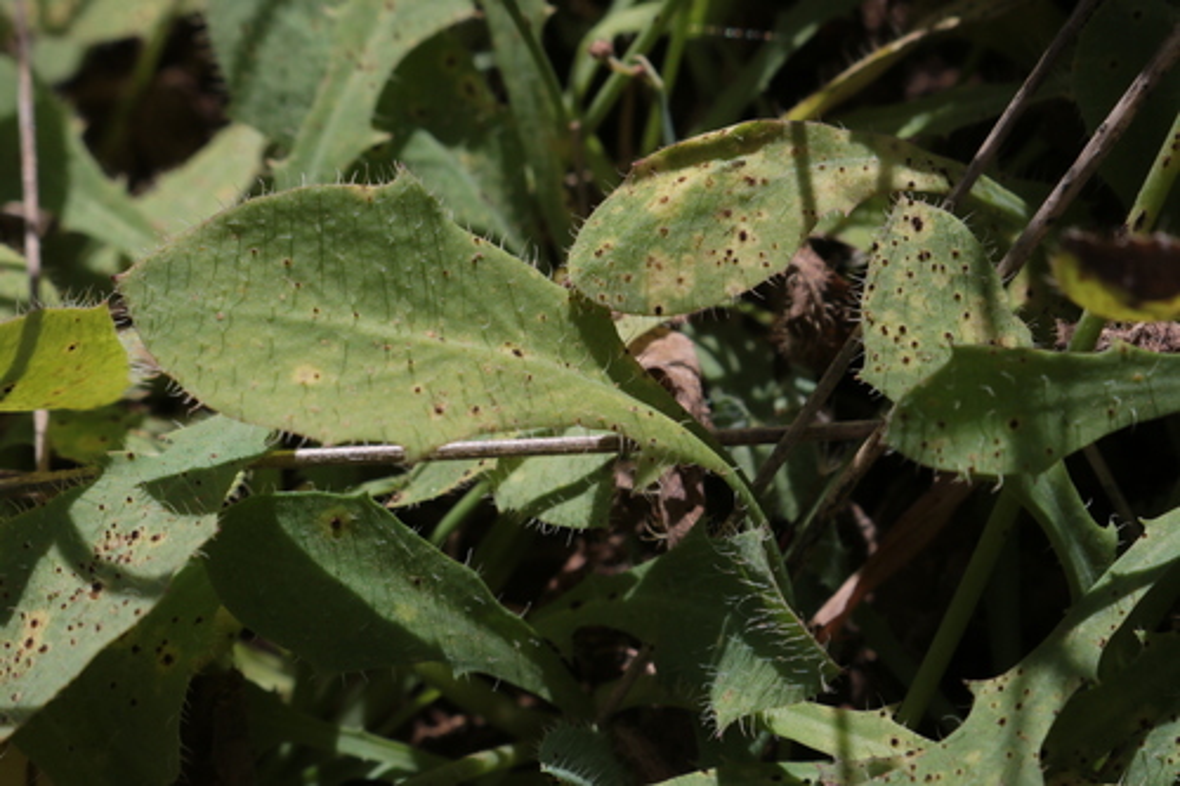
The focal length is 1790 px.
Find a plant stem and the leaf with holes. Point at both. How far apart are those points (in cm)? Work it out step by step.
Plant stem: at (961, 610), depth ≈ 19.6 cm
Leaf with holes: at (390, 329), depth ≈ 18.3 cm
Difference in the image plane ≈ 6.8 cm
Depth difference = 19.6 - 18.3 = 1.3 cm
Straight-line distance = √(difference in the image plane² + depth difference²) = √(6.8² + 1.3²) = 6.9 cm
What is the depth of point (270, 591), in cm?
18.7
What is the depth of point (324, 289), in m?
0.183
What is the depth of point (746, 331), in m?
0.233
